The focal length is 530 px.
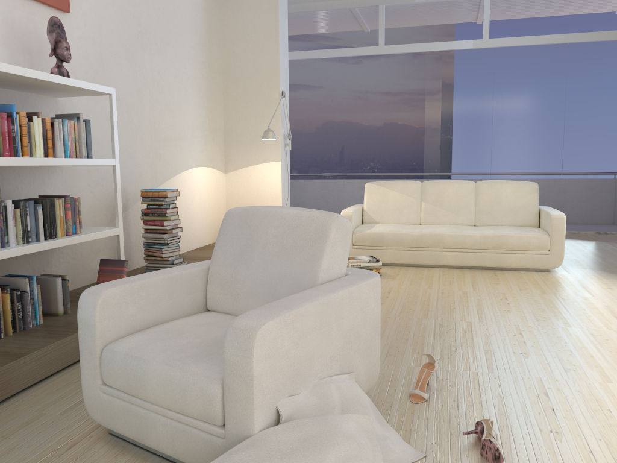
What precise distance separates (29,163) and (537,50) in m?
7.24

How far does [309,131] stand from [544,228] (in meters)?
8.61

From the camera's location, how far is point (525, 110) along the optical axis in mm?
7891

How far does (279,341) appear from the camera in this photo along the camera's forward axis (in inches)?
66.1

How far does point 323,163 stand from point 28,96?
10.4 m

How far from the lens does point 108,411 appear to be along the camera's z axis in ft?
6.67

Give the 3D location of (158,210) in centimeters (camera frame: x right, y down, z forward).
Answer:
(-121, -17, 428)

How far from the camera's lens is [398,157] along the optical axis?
14.5 meters

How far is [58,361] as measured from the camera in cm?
272

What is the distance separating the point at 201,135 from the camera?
580cm

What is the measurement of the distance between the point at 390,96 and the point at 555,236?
983cm

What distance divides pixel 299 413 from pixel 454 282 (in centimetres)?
327

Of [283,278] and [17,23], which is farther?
[17,23]

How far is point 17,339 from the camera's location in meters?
2.76

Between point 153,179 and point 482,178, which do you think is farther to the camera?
point 482,178

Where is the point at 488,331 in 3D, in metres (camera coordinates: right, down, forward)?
(1.12, 0.62, 3.33)

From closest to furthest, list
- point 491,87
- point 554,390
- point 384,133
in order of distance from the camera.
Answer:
1. point 554,390
2. point 491,87
3. point 384,133

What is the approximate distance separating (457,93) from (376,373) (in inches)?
264

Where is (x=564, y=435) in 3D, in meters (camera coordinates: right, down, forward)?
(0.98, 0.78, 2.05)

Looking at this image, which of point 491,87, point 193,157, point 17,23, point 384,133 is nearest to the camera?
point 17,23

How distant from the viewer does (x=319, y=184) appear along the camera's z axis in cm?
995

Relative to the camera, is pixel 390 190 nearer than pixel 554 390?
No

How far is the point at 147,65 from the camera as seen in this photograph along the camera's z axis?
187 inches
